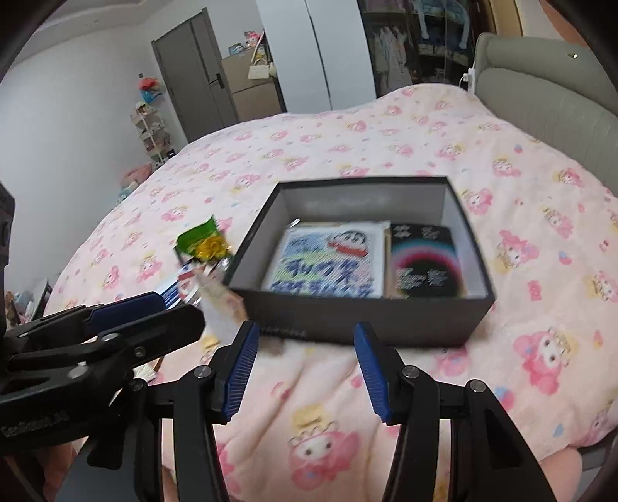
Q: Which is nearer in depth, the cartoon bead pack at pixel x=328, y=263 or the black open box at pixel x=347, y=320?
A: The black open box is closest.
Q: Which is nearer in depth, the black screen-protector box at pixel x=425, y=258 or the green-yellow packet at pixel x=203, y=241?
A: The black screen-protector box is closest.
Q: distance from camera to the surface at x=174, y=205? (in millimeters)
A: The camera is 676 millimeters from the surface at x=174, y=205.
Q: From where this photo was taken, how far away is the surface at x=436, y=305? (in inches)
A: Depth: 7.6 inches.
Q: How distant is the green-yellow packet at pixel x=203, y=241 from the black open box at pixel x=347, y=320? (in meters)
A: roughly 0.365 meters
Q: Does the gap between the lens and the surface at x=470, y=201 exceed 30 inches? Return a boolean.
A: False
